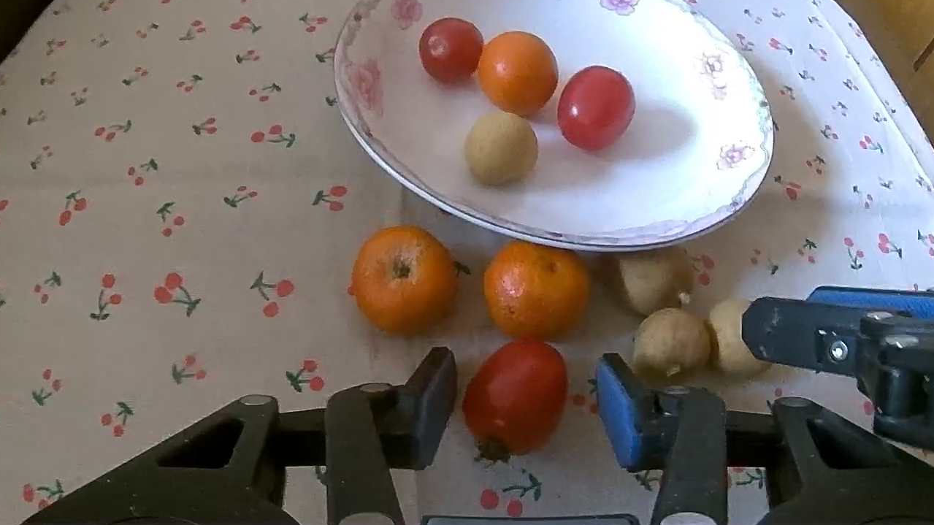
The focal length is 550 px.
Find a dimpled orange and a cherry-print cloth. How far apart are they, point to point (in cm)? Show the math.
Dimpled orange: pixel (537, 290), depth ≈ 16.6 cm
Cherry-print cloth: pixel (131, 185), depth ≈ 17.7 cm
Difference in the image plane ≈ 16.6 cm
Depth difference = 17.7 − 16.6 = 1.1 cm
Total distance = √(difference in the image plane² + depth difference²) = √(16.6² + 1.1²) = 16.6 cm
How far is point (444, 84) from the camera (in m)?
0.227
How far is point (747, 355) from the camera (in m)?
0.175
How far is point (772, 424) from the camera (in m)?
0.091
